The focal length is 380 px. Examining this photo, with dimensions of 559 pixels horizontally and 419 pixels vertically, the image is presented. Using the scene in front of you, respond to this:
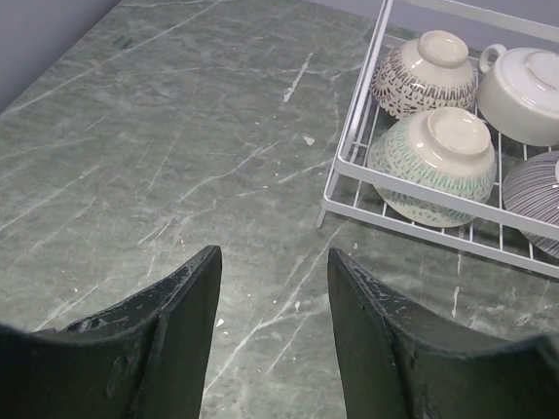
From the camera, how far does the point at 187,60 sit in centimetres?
48.4

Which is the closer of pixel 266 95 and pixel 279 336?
pixel 279 336

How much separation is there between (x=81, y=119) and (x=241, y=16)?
0.272m

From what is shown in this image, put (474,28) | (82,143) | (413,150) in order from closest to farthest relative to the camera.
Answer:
(413,150) → (82,143) → (474,28)

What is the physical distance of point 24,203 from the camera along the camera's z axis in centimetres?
35.8

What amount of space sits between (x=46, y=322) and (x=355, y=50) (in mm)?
483

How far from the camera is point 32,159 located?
0.385m

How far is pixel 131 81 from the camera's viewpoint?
45.6 cm

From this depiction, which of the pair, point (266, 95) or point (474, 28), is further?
point (474, 28)

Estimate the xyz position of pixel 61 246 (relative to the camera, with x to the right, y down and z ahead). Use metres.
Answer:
(-0.196, 0.033, 0.339)

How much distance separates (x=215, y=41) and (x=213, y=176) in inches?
8.79

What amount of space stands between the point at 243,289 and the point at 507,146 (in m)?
0.360

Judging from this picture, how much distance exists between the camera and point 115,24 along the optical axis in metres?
0.508

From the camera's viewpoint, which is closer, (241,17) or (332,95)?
(332,95)

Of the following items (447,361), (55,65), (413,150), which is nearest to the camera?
(447,361)

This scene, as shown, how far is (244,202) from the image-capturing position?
0.382 m

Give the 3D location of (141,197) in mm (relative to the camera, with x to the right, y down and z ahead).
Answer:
(-135, -12, 374)

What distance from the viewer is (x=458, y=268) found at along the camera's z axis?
365 mm

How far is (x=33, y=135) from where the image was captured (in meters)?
0.400

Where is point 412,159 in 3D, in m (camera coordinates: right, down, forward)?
(0.109, -0.041, 0.313)

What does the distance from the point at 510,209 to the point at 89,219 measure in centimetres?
39.0

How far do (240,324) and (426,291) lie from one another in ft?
0.565

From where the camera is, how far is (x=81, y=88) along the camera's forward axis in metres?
0.442
